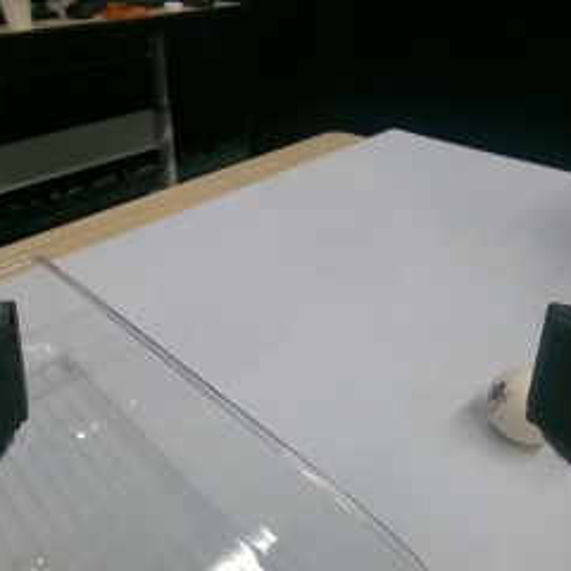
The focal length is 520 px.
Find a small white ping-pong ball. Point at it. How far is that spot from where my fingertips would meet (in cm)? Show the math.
Where the fingertips would meet: at (274, 320), depth ≈ 11.4 cm
Small white ping-pong ball: at (510, 386), depth ≈ 26.5 cm
Ahead = object depth − fingertip depth = 26.5 − 11.4 = 15.1 cm
Right of the fingertips ≈ 13.4 cm
Down from the fingertips ≈ 4.4 cm
Total distance = √(ahead² + right² + down²) = √(15.1² + 13.4² + 4.4²) = 20.7 cm
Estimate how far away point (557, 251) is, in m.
0.448
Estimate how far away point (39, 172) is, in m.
1.872
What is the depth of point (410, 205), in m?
0.530
